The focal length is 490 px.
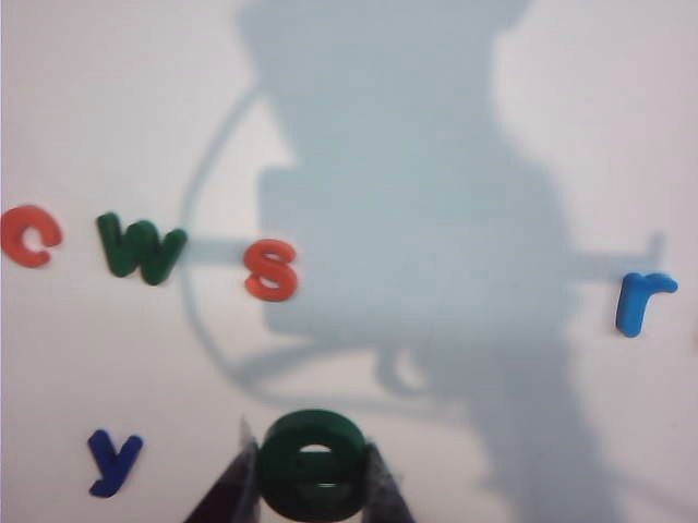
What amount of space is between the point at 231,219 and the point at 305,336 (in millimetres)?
54

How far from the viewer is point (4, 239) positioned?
0.19 meters

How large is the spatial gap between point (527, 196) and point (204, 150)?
0.383ft

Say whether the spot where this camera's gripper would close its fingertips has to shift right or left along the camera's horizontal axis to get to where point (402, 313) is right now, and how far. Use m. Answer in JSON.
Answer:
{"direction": "right", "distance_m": 0.027}

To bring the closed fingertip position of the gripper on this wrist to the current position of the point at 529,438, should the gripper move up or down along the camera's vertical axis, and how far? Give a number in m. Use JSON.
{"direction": "down", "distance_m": 0.036}

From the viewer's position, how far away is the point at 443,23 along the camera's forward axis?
0.16m

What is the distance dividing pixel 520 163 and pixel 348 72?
0.220ft

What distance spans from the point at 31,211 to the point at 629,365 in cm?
23.6

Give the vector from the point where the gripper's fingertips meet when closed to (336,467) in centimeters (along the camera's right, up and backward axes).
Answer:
(0.5, -0.4, -0.4)

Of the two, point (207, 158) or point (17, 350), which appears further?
point (17, 350)

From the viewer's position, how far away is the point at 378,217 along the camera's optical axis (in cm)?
18.2

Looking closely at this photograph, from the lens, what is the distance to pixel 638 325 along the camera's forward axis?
181 millimetres

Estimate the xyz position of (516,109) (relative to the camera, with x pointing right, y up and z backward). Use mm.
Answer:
(54, 51, -167)

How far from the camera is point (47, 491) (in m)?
0.23

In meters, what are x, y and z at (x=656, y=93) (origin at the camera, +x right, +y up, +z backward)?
(0.098, 0.055, -0.162)

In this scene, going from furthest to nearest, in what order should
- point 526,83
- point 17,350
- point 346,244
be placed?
point 17,350
point 346,244
point 526,83

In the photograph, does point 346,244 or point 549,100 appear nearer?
point 549,100

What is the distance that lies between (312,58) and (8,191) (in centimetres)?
12.8

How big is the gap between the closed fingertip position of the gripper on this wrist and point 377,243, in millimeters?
101

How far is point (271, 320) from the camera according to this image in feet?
0.65

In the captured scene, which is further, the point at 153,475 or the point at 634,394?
the point at 153,475

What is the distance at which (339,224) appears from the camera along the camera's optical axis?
0.604 ft

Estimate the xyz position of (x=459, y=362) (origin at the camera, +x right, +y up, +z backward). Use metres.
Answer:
(0.041, -0.040, -0.196)

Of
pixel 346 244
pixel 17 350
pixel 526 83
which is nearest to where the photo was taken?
pixel 526 83

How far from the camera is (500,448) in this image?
0.21 meters

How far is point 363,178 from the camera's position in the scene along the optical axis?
0.18 meters

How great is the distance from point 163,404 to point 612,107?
207 mm
